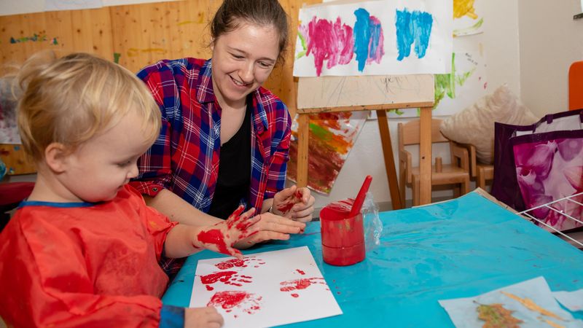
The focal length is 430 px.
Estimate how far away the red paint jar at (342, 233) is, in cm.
99.0
